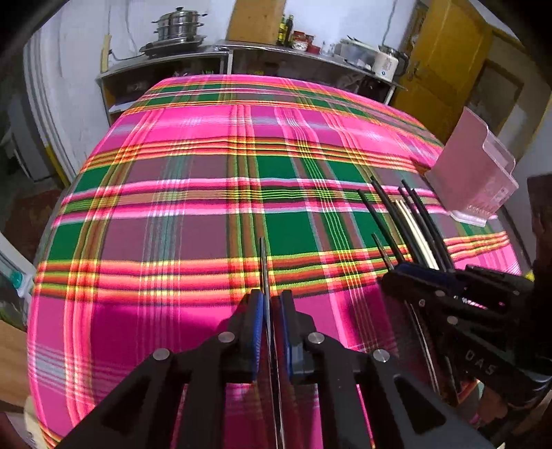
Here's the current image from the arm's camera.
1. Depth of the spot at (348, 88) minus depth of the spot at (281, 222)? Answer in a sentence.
Taking the spot at (281, 222) as the reference, the spot at (348, 88) is farther away by 105.7 centimetres.
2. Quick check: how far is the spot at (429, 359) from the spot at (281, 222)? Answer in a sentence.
The segment joining the spot at (429, 359) and the spot at (281, 222) has a length of 16.7 centimetres.
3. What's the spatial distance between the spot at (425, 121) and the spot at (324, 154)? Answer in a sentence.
The real-world distance between the spot at (425, 121) and the spot at (324, 154) is approximately 181.7 centimetres.
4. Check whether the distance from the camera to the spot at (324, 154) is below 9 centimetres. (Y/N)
N
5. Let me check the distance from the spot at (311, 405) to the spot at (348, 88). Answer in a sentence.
The distance from the spot at (311, 405) to the spot at (348, 88) is 176.5 centimetres.
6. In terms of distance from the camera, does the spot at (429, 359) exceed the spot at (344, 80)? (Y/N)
N
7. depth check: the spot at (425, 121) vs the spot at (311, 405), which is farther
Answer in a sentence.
Between the spot at (311, 405) and the spot at (425, 121), the one that lies farther from the camera is the spot at (425, 121).
